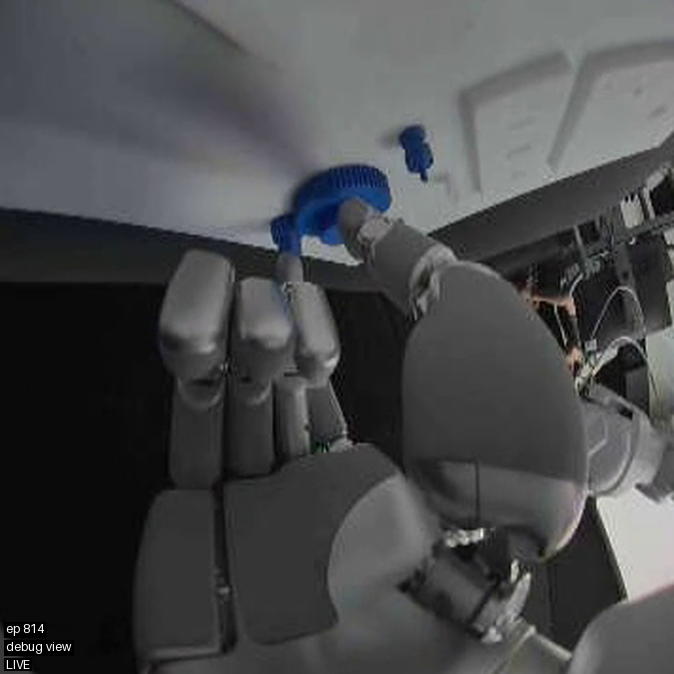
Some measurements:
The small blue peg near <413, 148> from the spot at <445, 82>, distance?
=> 2.9 cm
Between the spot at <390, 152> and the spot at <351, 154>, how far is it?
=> 2.2 cm
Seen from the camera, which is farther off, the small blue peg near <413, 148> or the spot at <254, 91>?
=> the small blue peg near <413, 148>
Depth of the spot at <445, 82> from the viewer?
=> 7.4 cm
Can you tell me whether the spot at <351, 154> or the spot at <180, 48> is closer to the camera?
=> the spot at <180, 48>
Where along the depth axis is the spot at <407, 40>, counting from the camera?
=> 5.7 cm
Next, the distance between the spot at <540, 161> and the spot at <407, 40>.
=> 14.6 cm
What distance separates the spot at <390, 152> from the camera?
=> 11.6 cm
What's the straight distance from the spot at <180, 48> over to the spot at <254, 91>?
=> 2.8 cm
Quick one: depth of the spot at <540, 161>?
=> 12.9 cm
